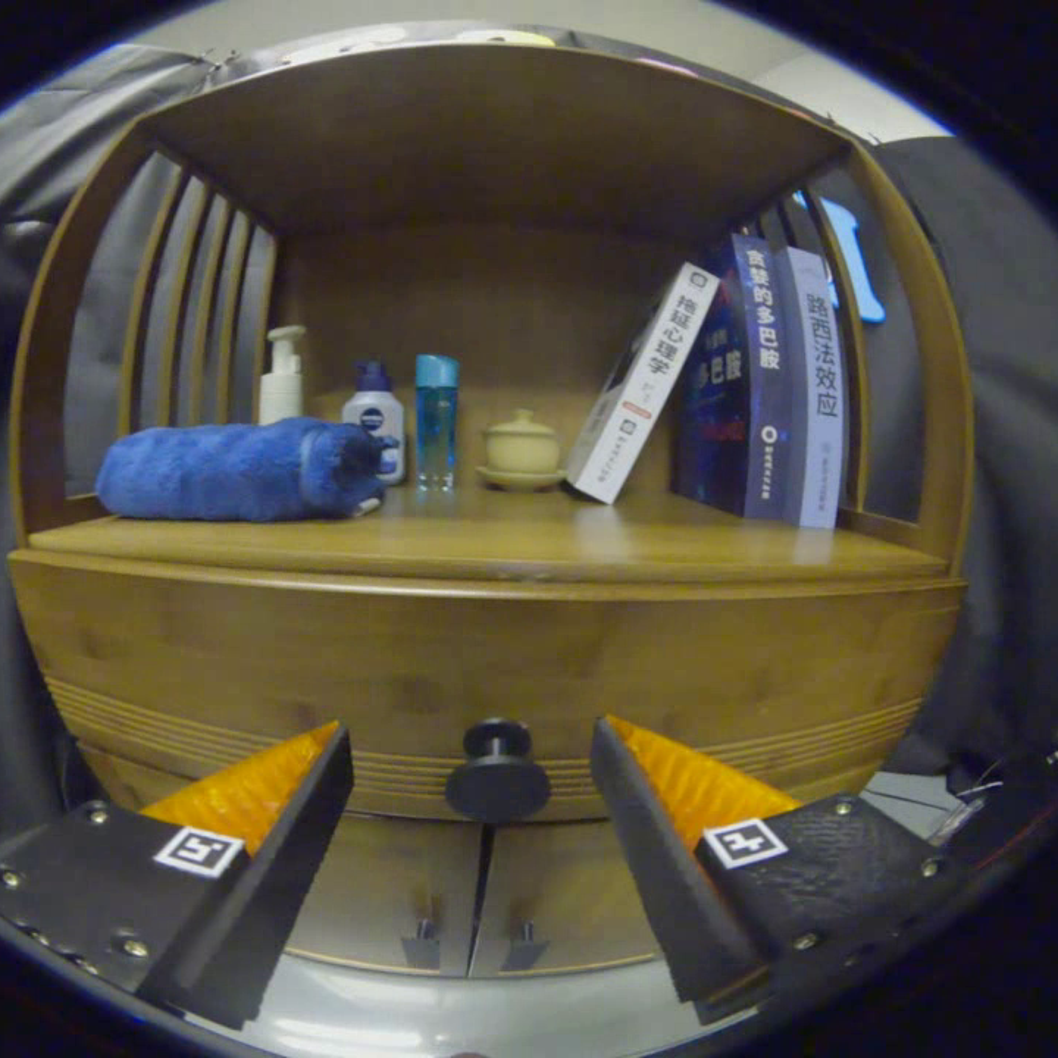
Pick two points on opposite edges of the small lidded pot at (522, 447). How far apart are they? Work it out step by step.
True size: about 6.5 cm
Edges: (485, 451), (560, 451)
Size in the image = 560 - 485 = 75 px
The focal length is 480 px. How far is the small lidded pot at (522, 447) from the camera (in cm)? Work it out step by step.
Distance = focal length * true size / size in the image = 480 * 6.5 / 75 = 41.6 cm
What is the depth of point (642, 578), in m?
0.178
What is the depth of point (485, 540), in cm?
21.6
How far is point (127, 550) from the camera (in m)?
0.184
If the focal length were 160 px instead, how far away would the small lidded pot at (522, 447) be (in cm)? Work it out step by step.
Distance = focal length * true size / size in the image = 160 * 6.5 / 75 = 13.9 cm
